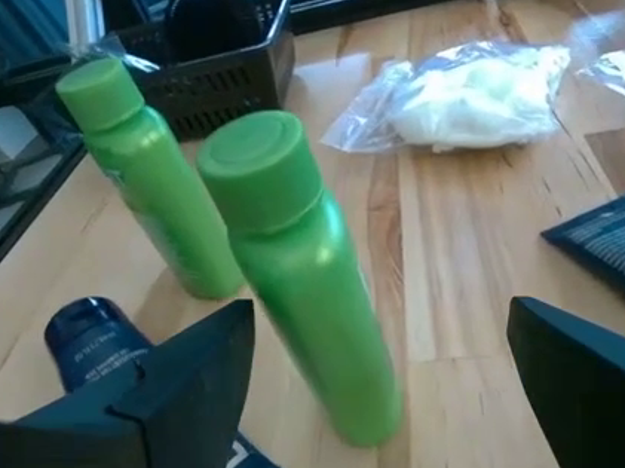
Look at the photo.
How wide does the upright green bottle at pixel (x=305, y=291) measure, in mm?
24 mm
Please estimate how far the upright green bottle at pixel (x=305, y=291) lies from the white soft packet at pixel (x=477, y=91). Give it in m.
0.163 m
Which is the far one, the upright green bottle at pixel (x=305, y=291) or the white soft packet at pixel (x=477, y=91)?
the white soft packet
